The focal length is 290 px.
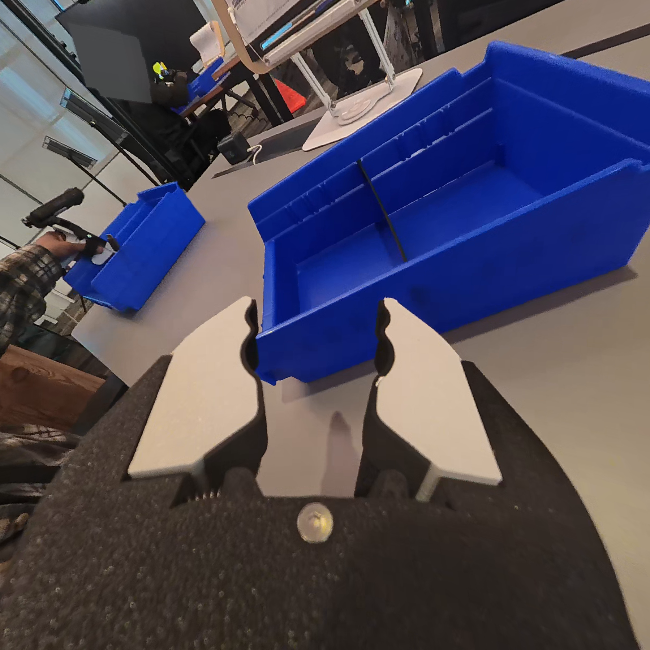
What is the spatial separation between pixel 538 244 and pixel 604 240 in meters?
0.045

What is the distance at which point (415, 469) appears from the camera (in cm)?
6.5

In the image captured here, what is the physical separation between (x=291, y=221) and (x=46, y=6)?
6.233 m

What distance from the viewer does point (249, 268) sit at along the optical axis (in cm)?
47.0

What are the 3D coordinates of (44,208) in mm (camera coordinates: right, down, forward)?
(-595, -247, 596)

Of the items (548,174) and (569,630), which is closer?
(569,630)

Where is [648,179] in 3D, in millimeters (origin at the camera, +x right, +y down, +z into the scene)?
(156, -71, 145)

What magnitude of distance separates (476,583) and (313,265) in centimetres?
36.3

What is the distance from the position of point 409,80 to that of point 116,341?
2.484 feet

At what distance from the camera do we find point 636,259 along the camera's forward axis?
0.207 metres

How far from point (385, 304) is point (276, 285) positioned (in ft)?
0.741

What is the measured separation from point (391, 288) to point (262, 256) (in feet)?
1.090

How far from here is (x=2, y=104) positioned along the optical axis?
3491mm

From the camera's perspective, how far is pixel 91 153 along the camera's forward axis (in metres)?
4.194

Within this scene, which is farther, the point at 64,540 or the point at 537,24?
the point at 537,24

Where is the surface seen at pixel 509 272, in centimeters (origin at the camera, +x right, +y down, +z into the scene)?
(11.7, -3.4, 18.9)

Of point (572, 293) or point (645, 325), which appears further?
point (572, 293)

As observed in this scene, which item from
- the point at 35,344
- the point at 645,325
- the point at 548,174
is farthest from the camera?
the point at 35,344

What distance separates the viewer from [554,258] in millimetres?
185

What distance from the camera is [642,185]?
14.8 cm

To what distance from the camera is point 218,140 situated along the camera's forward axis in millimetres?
2561

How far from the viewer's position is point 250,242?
515 millimetres

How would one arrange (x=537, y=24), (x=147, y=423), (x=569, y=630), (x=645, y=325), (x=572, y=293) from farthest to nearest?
(x=537, y=24) > (x=572, y=293) > (x=645, y=325) > (x=147, y=423) > (x=569, y=630)
